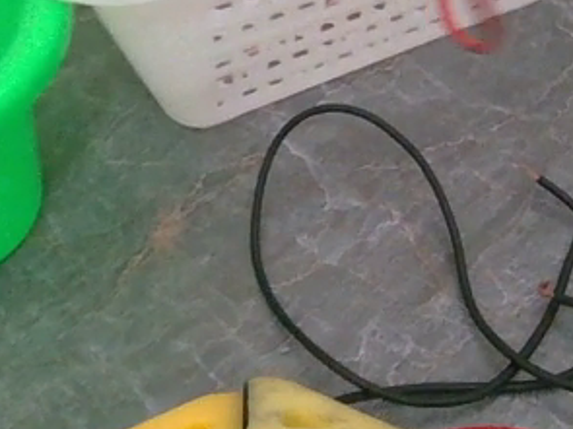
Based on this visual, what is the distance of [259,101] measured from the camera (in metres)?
0.303

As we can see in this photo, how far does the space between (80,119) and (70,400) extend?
0.416 ft

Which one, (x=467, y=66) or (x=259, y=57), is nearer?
(x=259, y=57)

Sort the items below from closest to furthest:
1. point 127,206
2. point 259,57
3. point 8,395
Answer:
1. point 8,395
2. point 259,57
3. point 127,206

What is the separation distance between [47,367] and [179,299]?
49mm

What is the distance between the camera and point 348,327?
0.257m

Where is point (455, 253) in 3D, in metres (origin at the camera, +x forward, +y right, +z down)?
(0.268, 0.058, 0.013)

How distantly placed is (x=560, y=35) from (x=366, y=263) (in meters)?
0.148

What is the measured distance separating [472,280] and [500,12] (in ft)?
0.440

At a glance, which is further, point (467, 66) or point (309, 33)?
point (467, 66)

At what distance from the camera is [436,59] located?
13.08 inches

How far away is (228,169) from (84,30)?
11.8 cm

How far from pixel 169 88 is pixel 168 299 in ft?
0.247

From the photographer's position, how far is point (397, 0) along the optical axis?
0.925 ft

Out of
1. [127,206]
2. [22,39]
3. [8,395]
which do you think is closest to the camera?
[22,39]

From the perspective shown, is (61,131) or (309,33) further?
(61,131)

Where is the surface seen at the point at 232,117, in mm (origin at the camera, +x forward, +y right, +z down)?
(306, -22, -39)

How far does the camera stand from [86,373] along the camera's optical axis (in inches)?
9.92

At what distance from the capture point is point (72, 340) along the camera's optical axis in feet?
0.851

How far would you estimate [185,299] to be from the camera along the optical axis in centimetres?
26.7

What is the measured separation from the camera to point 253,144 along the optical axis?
30.8 cm

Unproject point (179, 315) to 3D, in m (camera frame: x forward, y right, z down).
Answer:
(0.263, -0.037, 0.034)

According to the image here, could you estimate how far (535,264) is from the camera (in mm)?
267
